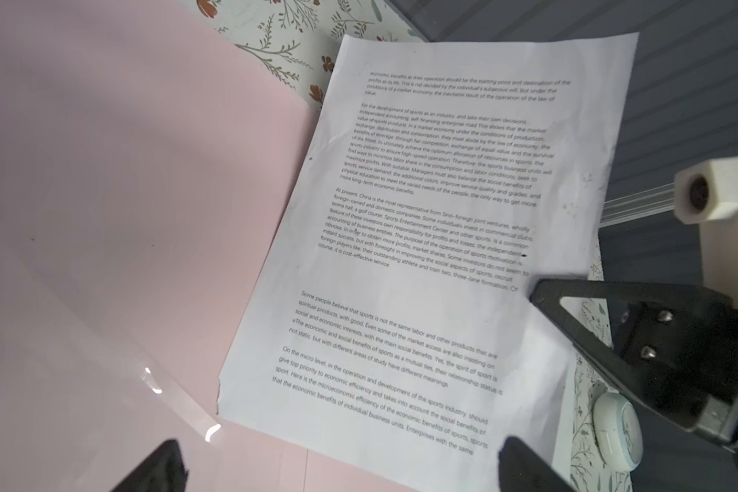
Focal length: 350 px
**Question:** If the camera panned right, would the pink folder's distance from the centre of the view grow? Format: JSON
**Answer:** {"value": "yes"}

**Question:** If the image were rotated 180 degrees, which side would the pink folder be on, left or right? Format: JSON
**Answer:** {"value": "right"}

